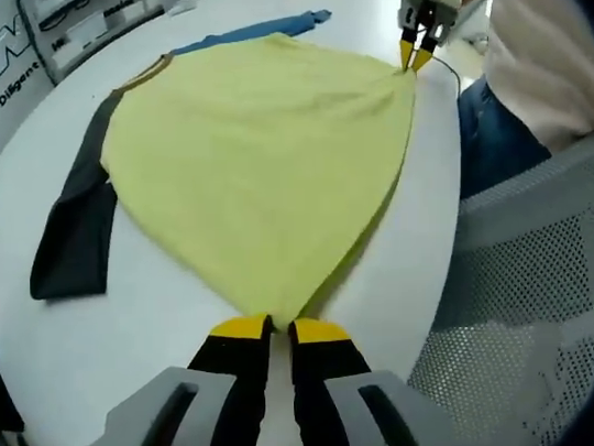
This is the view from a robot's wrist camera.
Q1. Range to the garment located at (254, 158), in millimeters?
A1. approx. 183 millimeters

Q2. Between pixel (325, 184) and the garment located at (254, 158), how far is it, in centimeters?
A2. approx. 6.1 centimeters

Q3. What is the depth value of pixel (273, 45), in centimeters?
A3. approx. 29.7 centimeters

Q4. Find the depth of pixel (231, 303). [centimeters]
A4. approx. 13.8 centimeters

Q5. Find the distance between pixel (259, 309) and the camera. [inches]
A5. approx. 5.1 inches

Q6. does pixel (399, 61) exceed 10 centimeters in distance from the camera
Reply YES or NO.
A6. YES

